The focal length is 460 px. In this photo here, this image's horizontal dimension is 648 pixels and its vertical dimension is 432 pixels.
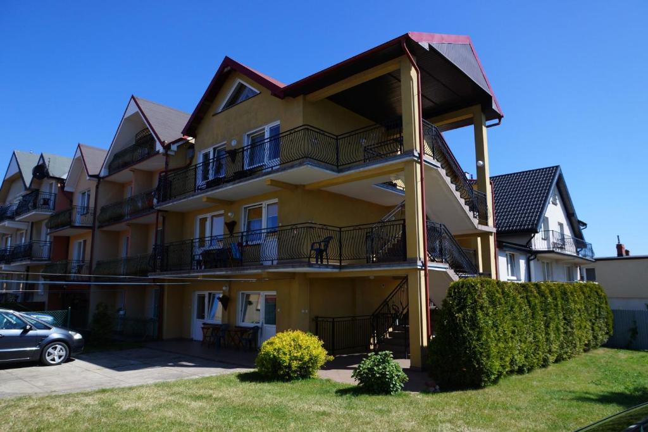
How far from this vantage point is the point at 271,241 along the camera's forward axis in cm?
1555

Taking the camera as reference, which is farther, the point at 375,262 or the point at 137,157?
the point at 137,157

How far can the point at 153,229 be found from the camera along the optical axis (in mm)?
22641

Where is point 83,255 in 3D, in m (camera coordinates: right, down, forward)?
(-14.25, 2.36, 26.98)

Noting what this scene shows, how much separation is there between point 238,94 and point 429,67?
8.08 m

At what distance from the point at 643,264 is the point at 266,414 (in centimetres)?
3029

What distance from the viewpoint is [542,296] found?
1356cm

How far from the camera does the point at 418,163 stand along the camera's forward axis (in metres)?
12.8

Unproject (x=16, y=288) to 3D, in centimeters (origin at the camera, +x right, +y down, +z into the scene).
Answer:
(-2431, 571, 3609)

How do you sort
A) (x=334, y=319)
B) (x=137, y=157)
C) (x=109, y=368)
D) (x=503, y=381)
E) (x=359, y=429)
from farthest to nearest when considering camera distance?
(x=137, y=157) → (x=334, y=319) → (x=109, y=368) → (x=503, y=381) → (x=359, y=429)

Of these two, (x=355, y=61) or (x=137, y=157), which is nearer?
(x=355, y=61)

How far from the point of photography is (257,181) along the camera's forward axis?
49.7 feet

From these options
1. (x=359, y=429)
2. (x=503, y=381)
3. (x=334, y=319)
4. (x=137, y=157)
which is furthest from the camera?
(x=137, y=157)

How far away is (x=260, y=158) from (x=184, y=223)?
5997 millimetres

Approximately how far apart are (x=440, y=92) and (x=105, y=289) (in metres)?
19.5

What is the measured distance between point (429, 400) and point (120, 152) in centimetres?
2138

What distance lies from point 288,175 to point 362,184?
97.9 inches

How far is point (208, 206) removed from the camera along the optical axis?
19125mm

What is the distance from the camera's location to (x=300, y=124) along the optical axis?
49.8 ft

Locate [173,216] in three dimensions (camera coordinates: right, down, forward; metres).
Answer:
(-6.72, 0.03, 20.30)

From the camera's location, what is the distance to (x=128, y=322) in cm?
2167

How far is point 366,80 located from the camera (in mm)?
14305
